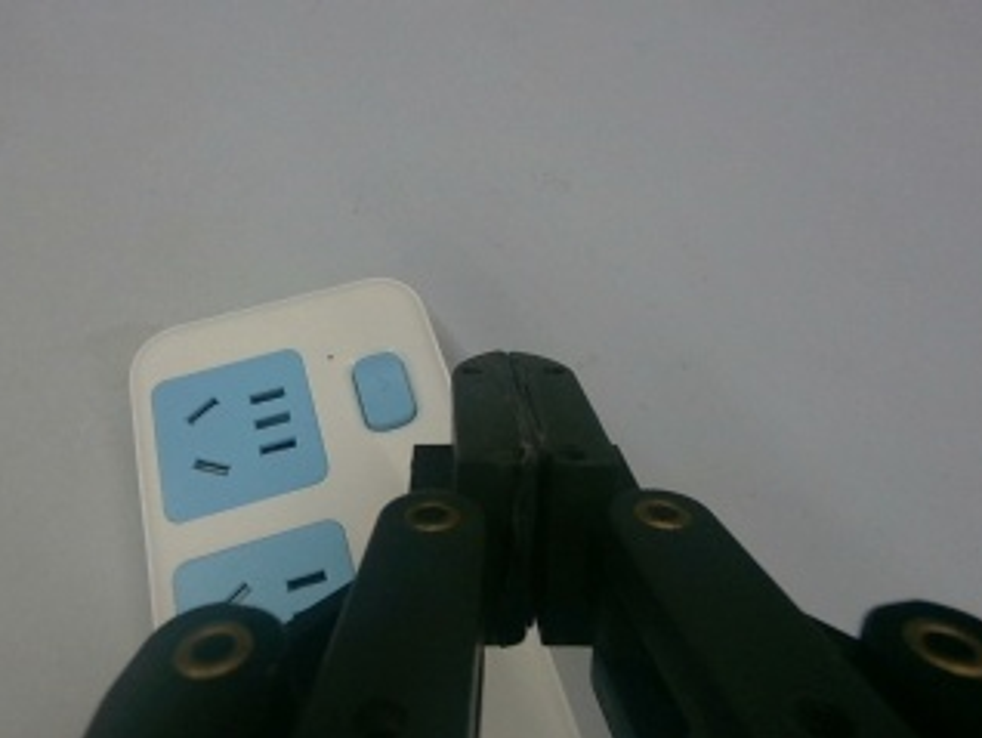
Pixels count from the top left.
- How far away from the viewer does the power strip sit? A rough figure will do. Spell it out.
- Fourteen centimetres
- Can you estimate how wide the small blue switch actually is? A rough figure will do. Spell it out.
- One centimetre
- What distance is the small blue switch from the camera at? A rough figure will do. Spell it out.
- Fifteen centimetres
